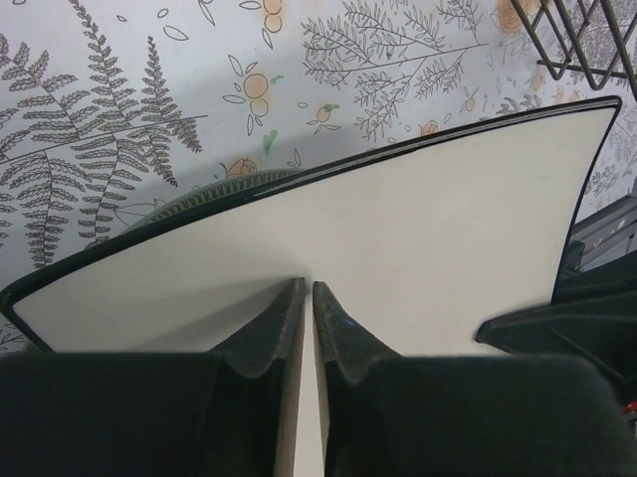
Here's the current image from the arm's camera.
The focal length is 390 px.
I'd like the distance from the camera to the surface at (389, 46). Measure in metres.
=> Approximately 0.223 metres.
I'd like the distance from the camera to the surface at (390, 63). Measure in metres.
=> Approximately 0.227 metres.
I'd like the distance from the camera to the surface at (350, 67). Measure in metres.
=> Approximately 0.212 metres.
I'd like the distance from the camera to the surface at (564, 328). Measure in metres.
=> Approximately 0.203 metres.
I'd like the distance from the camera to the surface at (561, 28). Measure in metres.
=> Approximately 0.317 metres.
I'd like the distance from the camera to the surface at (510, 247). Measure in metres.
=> Approximately 0.182 metres.
